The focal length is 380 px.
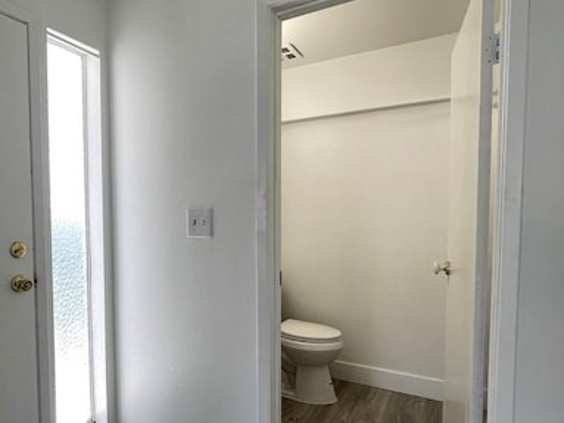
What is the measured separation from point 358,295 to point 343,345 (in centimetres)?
40

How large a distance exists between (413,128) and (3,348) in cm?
264

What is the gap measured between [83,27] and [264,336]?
1543 millimetres

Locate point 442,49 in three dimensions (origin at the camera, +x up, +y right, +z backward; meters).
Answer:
(1.01, 0.98, -2.64)

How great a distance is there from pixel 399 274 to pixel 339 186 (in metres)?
0.77

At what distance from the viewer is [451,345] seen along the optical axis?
174cm

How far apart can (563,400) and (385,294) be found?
1743 mm

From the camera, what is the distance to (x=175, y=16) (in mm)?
1597

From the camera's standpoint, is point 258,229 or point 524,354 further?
point 258,229

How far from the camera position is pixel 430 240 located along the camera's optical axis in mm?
2708

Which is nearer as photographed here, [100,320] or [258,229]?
[258,229]

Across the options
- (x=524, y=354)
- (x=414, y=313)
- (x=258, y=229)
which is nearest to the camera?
(x=524, y=354)

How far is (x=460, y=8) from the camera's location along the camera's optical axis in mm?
2276

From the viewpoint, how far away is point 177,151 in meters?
1.58

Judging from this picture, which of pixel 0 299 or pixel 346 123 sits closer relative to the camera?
pixel 0 299

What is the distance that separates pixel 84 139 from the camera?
1689 millimetres

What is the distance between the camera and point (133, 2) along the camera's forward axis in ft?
5.53

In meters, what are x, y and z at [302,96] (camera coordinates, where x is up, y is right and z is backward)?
(0.87, 0.13, -3.00)

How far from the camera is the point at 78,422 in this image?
162 cm

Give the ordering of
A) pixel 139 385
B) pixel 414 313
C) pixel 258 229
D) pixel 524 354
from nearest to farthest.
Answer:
pixel 524 354 → pixel 258 229 → pixel 139 385 → pixel 414 313

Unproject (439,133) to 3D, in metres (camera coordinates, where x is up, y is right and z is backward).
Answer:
(0.50, 0.99, -2.70)

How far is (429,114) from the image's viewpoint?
8.90 feet

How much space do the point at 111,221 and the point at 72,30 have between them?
2.80 ft
